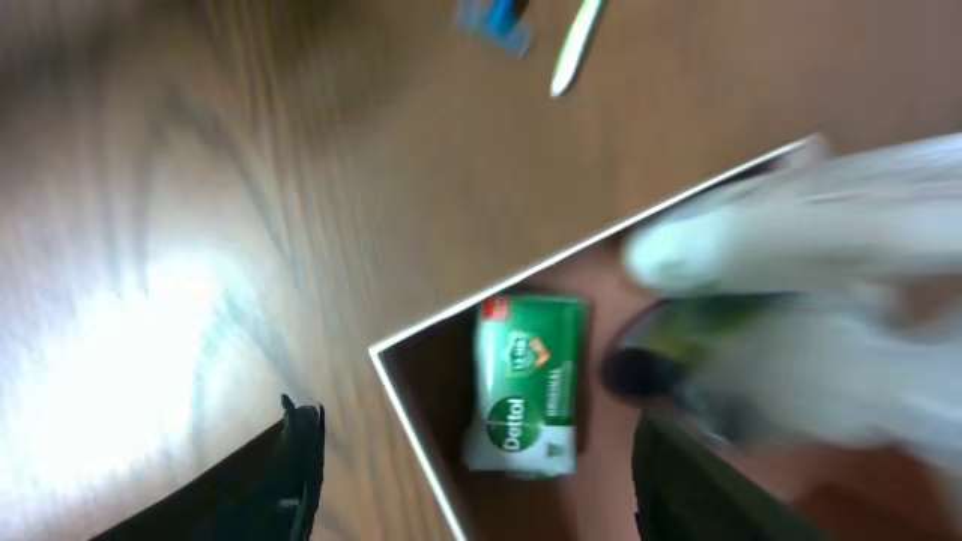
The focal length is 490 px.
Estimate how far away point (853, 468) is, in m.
0.286
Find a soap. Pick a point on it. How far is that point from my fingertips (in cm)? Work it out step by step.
Where the fingertips would meet: pixel (475, 447), depth ≈ 9.5 cm
Soap: pixel (525, 382), depth ≈ 23.4 cm
Forward = object depth − fingertip depth = 23.4 − 9.5 = 13.9 cm
Right of the fingertips ≈ 2.4 cm
Down from the fingertips ≈ 2.0 cm
Total distance = √(forward² + right² + down²) = √(13.9² + 2.4² + 2.0²) = 14.2 cm
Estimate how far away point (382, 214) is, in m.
0.264
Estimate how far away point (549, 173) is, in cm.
27.6
